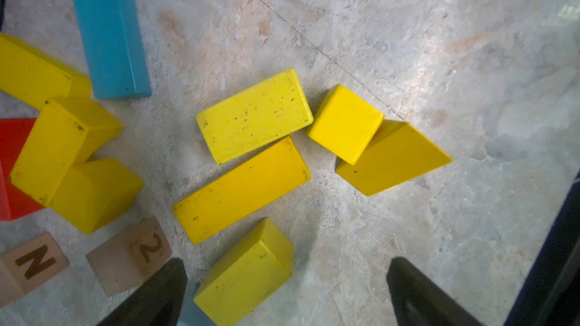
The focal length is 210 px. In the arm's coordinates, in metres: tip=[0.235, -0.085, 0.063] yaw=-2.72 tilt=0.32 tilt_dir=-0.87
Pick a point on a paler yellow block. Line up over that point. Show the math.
Paler yellow block: pixel (268, 112)
Where the gripper would land: (294, 206)
Offset right in the picture ~ -0.013 m
Offset up in the picture ~ 0.062 m
Picture right, in the arm's axes = (cos(yaw), sin(yaw)) = (cos(-2.72), sin(-2.72)) = (-0.912, -0.409)
Picture up, in the arm's axes = (-sin(yaw), cos(yaw)) = (0.409, -0.912)
Move = offset right * picture right + offset up * picture up = -0.013 * (-0.912, -0.409) + 0.062 * (0.409, -0.912) = (0.037, -0.051) m
Goal = tip + move = (0.235, -0.085) + (0.037, -0.051) = (0.272, -0.136) m
Distance to move = sqrt(0.037**2 + (-0.051)**2) = 0.063 m
Lined up to begin with (within 0.02 m)? 0.063 >= 0.02, so no
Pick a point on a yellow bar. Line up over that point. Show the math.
Yellow bar: pixel (276, 171)
Where the gripper would land: (294, 206)
Offset right in the picture ~ -0.011 m
Offset up in the picture ~ 0.027 m
Picture right, in the arm's axes = (cos(yaw), sin(yaw)) = (cos(-2.72), sin(-2.72)) = (-0.912, -0.409)
Picture up, in the arm's axes = (-sin(yaw), cos(yaw)) = (0.409, -0.912)
Move = offset right * picture right + offset up * picture up = -0.011 * (-0.912, -0.409) + 0.027 * (0.409, -0.912) = (0.021, -0.020) m
Goal = tip + move = (0.235, -0.085) + (0.021, -0.020) = (0.256, -0.105) m
Distance to move = sqrt(0.021**2 + (-0.020)**2) = 0.029 m
Lined up to begin with (within 0.02 m)? 0.029 >= 0.02, so no
